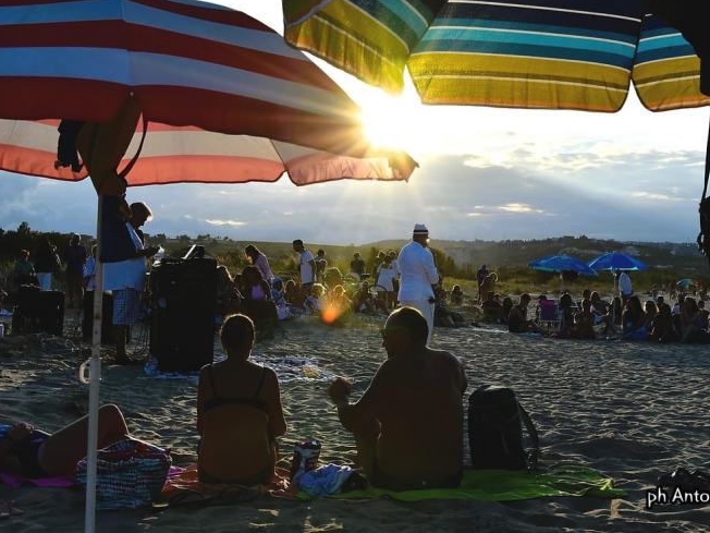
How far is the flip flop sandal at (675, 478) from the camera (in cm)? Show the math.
Edges: (657, 479), (694, 482)
Physical size ≈ 23.6 cm
Size in pixels = sqrt((694 - 657)^2 + (482 - 479)^2) = 37 px
Focal length ≈ 800 px
Distance from the camera = focal length * physical size / size in pixels = 800 * 23.6 / 37 = 510.3 cm
